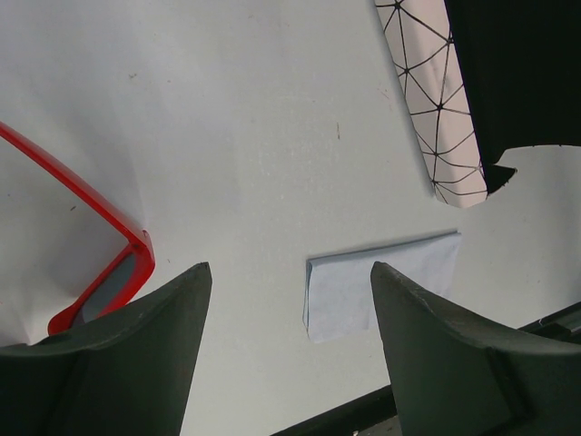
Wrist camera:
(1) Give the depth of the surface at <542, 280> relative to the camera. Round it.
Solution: 15 inches
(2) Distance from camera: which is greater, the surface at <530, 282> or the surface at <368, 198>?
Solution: the surface at <530, 282>
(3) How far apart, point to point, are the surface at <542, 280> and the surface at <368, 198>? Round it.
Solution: 10 inches
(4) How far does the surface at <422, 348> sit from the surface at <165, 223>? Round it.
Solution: 6 inches
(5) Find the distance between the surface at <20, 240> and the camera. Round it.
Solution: 7 inches
